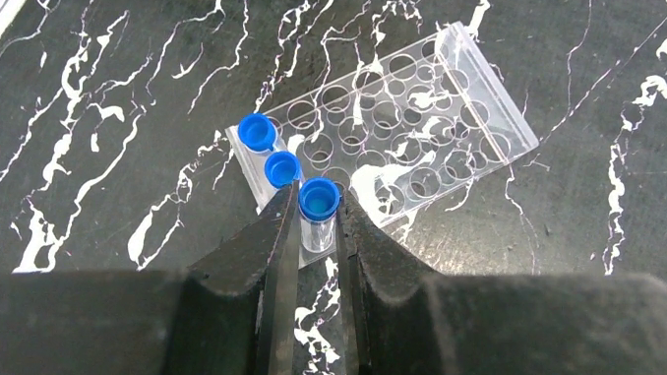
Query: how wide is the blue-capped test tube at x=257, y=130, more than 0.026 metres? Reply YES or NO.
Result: NO
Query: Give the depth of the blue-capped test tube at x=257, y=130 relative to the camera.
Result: 0.153 metres
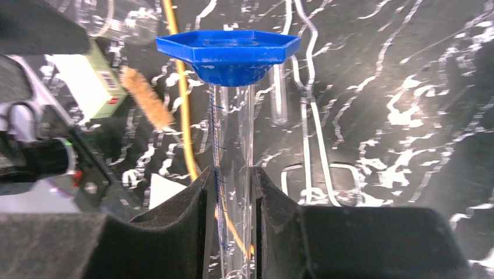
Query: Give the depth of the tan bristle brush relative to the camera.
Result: 0.316 metres
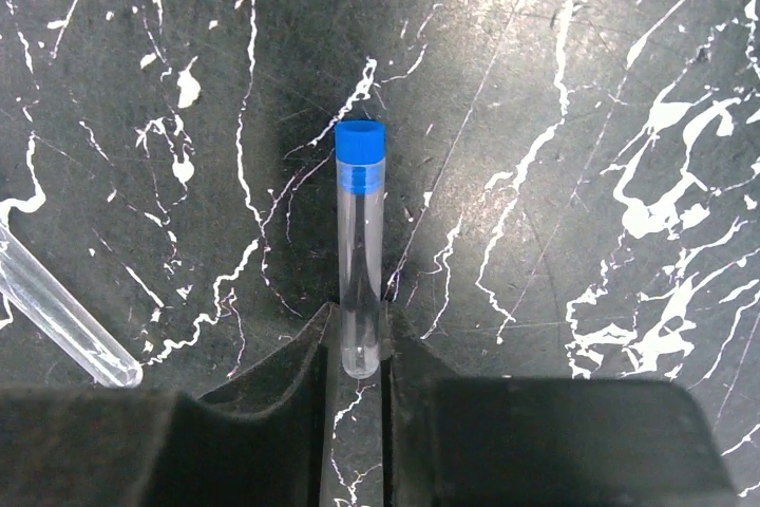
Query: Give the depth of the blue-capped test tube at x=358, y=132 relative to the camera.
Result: 0.114 metres
